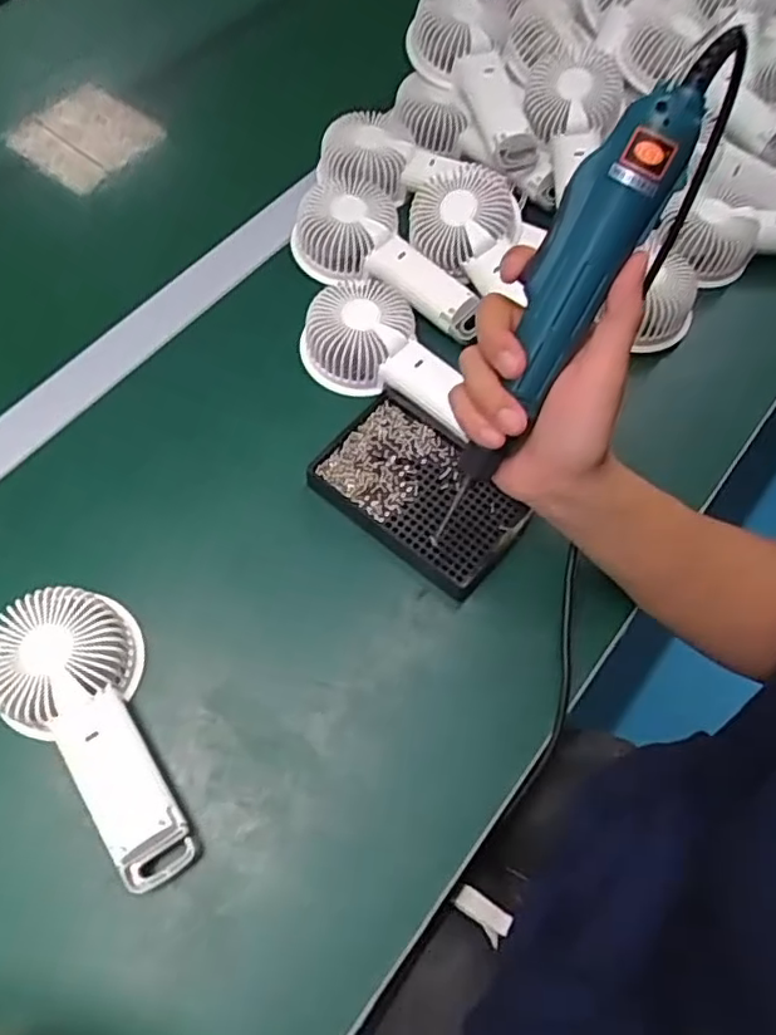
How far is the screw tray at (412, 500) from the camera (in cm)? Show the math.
Edges: (341, 432), (503, 558)
Actual span parallel to the image plane ≈ 14.4 cm
Apparent span = sqrt((503 - 341)^2 + (558 - 432)^2) = 205 px
Focal length ≈ 710 px
Depth = focal length * actual span / apparent span = 710 * 14.4 / 205 = 49.9 cm
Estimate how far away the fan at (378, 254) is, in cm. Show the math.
Edges: (296, 219), (478, 298)
Actual span parallel to the image plane ≈ 16.1 cm
Apparent span = sqrt((478 - 296)^2 + (298 - 219)^2) = 198 px
Depth = focal length * actual span / apparent span = 710 * 16.1 / 198 = 57.7 cm
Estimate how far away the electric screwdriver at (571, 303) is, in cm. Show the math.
Edges: (705, 96), (431, 539)
Actual span parallel to the image plane ≈ 26.8 cm
Apparent span = sqrt((705 - 431)^2 + (539 - 96)^2) = 521 px
Depth = focal length * actual span / apparent span = 710 * 26.8 / 521 = 36.5 cm
